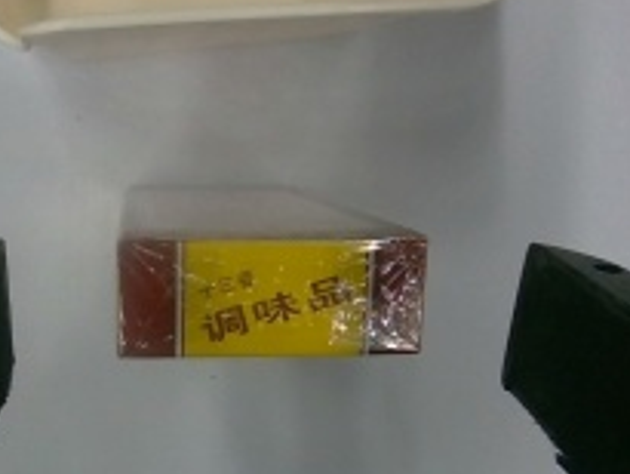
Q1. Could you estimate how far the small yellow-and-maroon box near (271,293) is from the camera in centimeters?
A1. 13

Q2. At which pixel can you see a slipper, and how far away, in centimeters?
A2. no slipper visible

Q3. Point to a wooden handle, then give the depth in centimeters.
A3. no wooden handle visible

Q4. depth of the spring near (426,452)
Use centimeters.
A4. not visible

